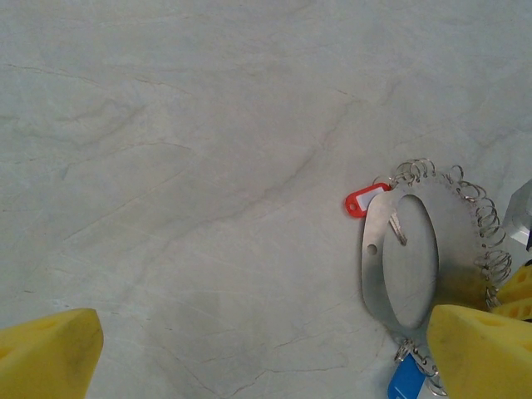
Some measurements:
Question: Gust hitting the blue tag at (407,381) on its outward-facing side: would it move right or left in the photo?
Answer: left

Question: Would the red key at (366,200) be cut away before the middle if you cropped the photo bit by bit from its left side?
Answer: no

